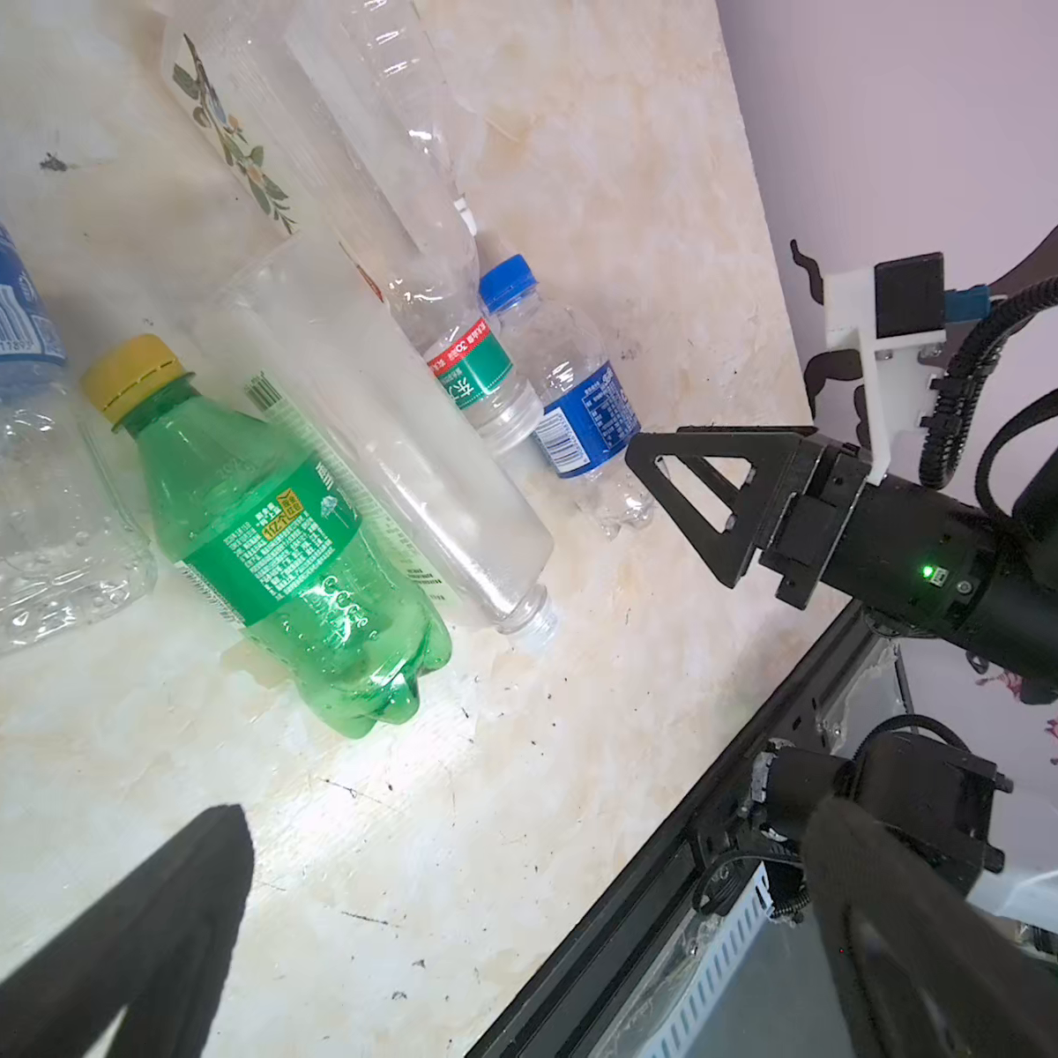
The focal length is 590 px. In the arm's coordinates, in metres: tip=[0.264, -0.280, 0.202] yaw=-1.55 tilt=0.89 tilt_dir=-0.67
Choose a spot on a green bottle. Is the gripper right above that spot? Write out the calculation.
Green bottle: at (258, 526)
Going straight down, the gripper lands at: (225, 706)
Gap right in the picture ~ -0.008 m (measured in the arm's xy plane; from this camera angle, the point appears right of the landing spot)
Gap up in the picture ~ 0.062 m
Picture right, in the arm's axes = (cos(yaw), sin(yaw)) = (cos(-1.55), sin(-1.55)) = (0.021, -1.000)
Picture up, in the arm's axes = (-sin(yaw), cos(yaw)) = (1.000, 0.021)
Move = gap right * picture right + gap up * picture up = -0.008 * (0.021, -1.000) + 0.062 * (1.000, 0.021) = (0.062, 0.009) m
Target = tip + move = (0.264, -0.280) + (0.062, 0.009) = (0.326, -0.271) m
Distance to move = sqrt(0.062**2 + 0.009**2) = 0.063 m
Lined up (within 0.02 m)? 0.063 >= 0.02, so no
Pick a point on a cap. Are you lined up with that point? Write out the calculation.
Cap: at (140, 365)
Going straight down, the gripper lands at: (225, 706)
Gap right in the picture ~ -0.046 m
Gap up in the picture ~ 0.111 m
Picture right, in the arm's axes = (cos(yaw), sin(yaw)) = (cos(-1.55), sin(-1.55)) = (0.021, -1.000)
Picture up, in the arm's axes = (-sin(yaw), cos(yaw)) = (1.000, 0.021)
Move = gap right * picture right + gap up * picture up = -0.046 * (0.021, -1.000) + 0.111 * (1.000, 0.021) = (0.110, 0.048) m
Target = tip + move = (0.264, -0.280) + (0.110, 0.048) = (0.374, -0.232) m
Distance to move = sqrt(0.110**2 + 0.048**2) = 0.120 m
Lined up (within 0.02 m)? 0.120 >= 0.02, so no
